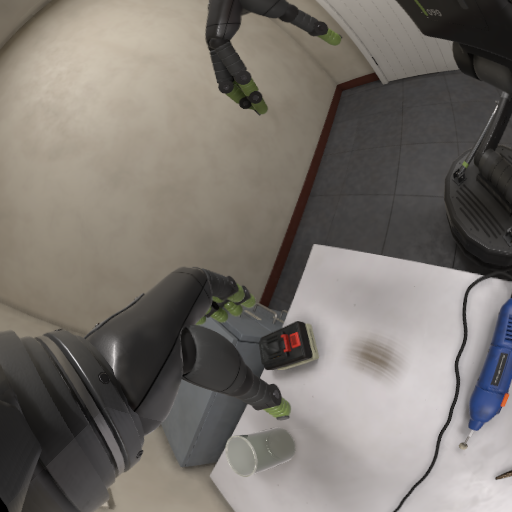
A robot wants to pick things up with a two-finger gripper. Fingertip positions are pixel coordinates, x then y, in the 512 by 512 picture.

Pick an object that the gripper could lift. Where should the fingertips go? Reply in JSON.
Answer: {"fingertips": [[283, 325], [291, 369]]}

